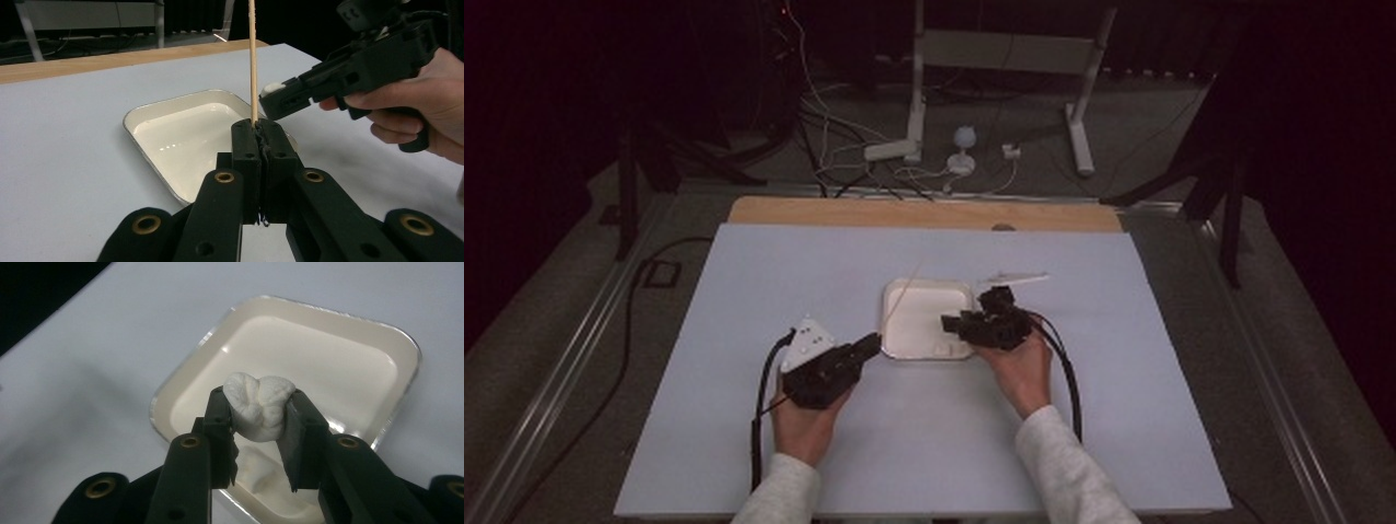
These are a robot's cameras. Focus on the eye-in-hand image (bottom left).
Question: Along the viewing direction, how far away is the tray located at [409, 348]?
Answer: 15 centimeters

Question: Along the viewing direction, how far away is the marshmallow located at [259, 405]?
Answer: 10 centimeters

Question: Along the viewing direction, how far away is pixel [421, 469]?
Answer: 13 centimeters

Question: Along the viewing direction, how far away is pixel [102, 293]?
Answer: 36 centimeters

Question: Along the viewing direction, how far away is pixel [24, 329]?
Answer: 49 centimeters

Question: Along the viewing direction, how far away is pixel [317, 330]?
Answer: 20 centimeters

